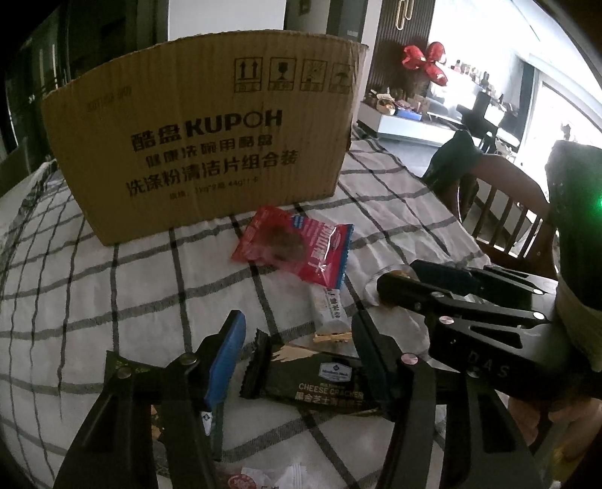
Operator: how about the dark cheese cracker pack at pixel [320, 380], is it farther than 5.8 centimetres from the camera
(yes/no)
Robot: Yes
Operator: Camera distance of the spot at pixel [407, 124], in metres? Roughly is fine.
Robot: 1.83 metres
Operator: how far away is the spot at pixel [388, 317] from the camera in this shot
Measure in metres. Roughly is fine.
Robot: 0.15 metres
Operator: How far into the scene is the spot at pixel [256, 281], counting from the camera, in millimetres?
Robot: 159 millimetres
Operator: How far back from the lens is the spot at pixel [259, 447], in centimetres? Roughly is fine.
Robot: 9 centimetres
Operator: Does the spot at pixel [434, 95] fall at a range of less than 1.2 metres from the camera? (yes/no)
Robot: No
